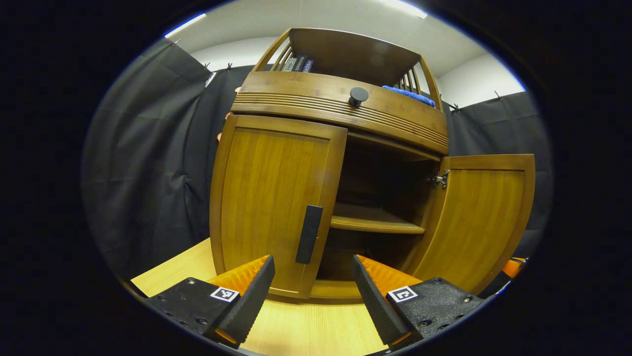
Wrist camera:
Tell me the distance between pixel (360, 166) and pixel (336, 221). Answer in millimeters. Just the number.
386

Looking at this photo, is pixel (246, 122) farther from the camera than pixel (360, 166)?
no

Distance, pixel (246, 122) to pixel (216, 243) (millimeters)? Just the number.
331

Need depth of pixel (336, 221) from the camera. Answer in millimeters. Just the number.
335

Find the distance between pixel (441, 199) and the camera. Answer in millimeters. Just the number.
275

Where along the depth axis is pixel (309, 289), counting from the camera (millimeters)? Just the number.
332

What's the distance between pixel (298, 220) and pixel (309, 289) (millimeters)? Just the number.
247

